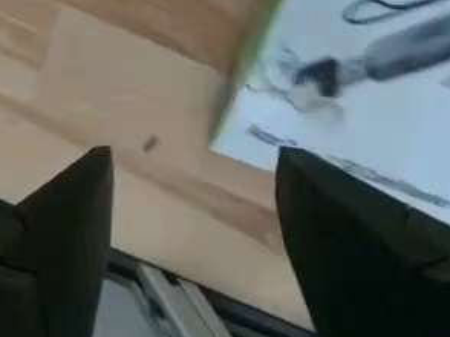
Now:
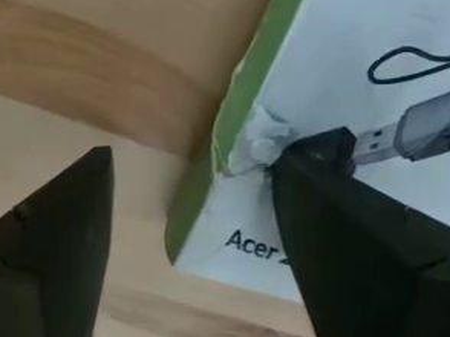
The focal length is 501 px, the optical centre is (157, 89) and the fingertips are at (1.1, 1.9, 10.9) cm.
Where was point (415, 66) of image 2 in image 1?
[377, 11]
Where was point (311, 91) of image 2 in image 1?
[307, 28]
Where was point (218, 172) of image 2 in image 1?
[243, 85]
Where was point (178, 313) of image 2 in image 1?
[217, 195]
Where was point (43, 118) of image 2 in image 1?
[133, 40]
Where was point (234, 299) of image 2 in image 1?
[258, 185]
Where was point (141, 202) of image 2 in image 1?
[192, 103]
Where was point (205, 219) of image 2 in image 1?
[235, 116]
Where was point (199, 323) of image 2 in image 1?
[232, 205]
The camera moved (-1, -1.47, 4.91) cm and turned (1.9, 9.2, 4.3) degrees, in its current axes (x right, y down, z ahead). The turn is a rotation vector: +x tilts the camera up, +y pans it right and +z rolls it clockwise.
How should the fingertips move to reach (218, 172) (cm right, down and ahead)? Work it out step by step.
Match in image 1: (243, 85)
Lens distortion: small
Without the rotation = (243, 85) rotated by (-1.9, -9.2, -4.3) degrees = (162, 98)
Parallax in y = 98 - 172 = -74 px
Pixels from centre = 98 - 89 = 9 px
Depth = (focal length · move down - pixels from centre · move ahead) / parallax = (501 · (-1.47) - 9 · 4.91) / (-74) = (-736.47 - 44.19) / (-74) = -780.66 / (-74) = 10.5 cm
Right of the camera = (x - centre x) · depth / focal length = (218 - 157) · 10.5 / 501 = 1.3 cm
Down from the camera = (y - centre y) · depth / focal length = (172 - 89) · 10.5 / 501 = 1.7 cm
Offset = (right, down, depth) - fingertips = (1.3, 1.7, 10.5) - (1.1, 1.9, 10.9) = (0.2, -0.2, -0.4) cm
Is that point where the fingertips would close? yes
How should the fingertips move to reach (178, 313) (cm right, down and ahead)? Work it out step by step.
Match in image 1: (217, 195)
Lens distortion: small
Without the rotation = (217, 195) rotated by (-1.9, -9.2, -4.3) degrees = (145, 210)
Parallax in y = 210 - 313 = -103 px
Pixels from centre = 210 - 89 = 121 px
Depth = (focal length · move down - pixels from centre · move ahead) / parallax = (501 · (-1.47) - 121 · 4.91) / (-103) = (-736.47 - 594.11) / (-103) = -1330.58 / (-103) = 12.9 cm
Right of the camera = (x - centre x) · depth / focal length = (178 - 157) · 12.9 / 501 = 0.5 cm
Down from the camera = (y - centre y) · depth / focal length = (313 - 89) · 12.9 / 501 = 5.8 cm
Offset = (right, down, depth) - fingertips = (0.5, 5.8, 12.9) - (1.1, 1.9, 10.9) = (-0.6, 3.9, 2.0) cm
Is that point where the fingertips would close? no
